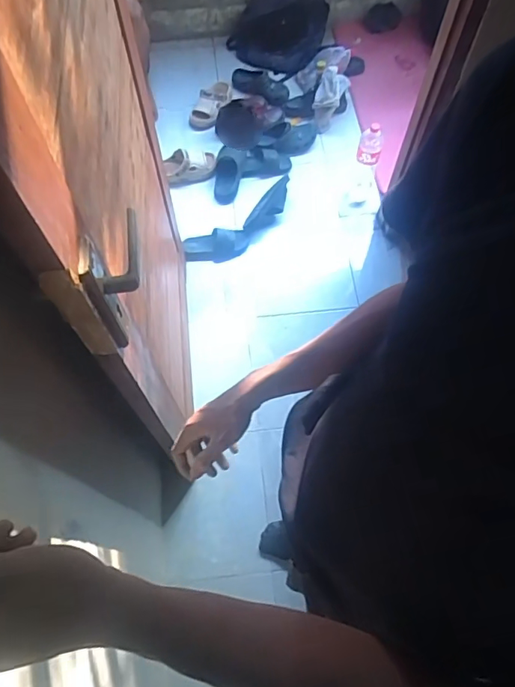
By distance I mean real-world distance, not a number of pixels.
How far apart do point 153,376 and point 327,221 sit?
52.64 inches

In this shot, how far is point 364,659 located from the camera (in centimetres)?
34.6

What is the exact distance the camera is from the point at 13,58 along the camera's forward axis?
0.433 m

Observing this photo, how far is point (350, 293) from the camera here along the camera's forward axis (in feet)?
5.829

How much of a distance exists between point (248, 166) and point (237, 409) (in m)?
1.683

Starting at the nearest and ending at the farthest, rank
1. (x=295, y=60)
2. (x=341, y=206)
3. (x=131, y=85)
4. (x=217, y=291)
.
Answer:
(x=131, y=85) < (x=217, y=291) < (x=341, y=206) < (x=295, y=60)

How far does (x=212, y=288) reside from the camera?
6.054ft

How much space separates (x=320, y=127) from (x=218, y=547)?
5.627 ft

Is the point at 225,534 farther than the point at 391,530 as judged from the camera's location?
Yes

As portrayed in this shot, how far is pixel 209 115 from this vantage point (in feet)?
7.202

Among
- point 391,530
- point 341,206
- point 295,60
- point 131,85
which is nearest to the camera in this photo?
point 391,530

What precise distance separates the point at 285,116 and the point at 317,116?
0.440ft

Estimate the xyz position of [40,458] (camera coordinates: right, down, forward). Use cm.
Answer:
(-29.0, 15.4, 66.5)

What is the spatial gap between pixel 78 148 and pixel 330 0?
7.228 ft

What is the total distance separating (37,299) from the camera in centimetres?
59.3

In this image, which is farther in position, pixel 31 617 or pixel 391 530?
pixel 391 530

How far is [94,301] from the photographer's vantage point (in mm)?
572

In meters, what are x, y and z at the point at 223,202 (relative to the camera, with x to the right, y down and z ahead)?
(-0.145, -0.600, 2.111)

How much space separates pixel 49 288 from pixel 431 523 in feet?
1.502

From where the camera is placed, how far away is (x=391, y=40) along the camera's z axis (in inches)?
88.92

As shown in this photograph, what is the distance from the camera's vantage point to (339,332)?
580 mm

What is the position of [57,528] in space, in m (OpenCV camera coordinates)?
(-0.277, 0.256, 0.687)

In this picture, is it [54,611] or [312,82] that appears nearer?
[54,611]
